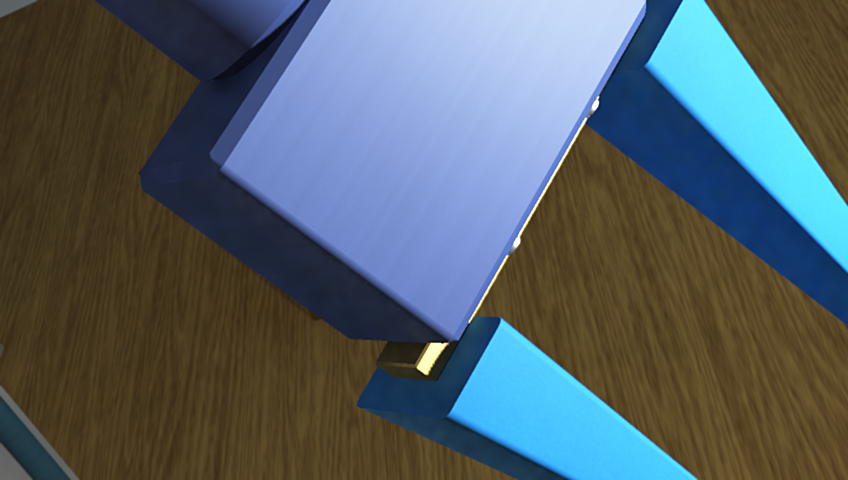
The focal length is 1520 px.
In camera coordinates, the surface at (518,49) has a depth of 29.6 cm.
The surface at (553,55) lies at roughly 29.9 cm from the camera.
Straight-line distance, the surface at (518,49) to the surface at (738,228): 9.0 cm.
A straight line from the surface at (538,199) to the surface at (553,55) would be 2.9 cm long.
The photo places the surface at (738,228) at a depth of 35.8 cm.
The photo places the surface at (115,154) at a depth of 361.7 cm.
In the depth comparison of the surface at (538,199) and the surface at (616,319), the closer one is the surface at (538,199).
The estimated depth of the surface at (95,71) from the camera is 404.4 cm.
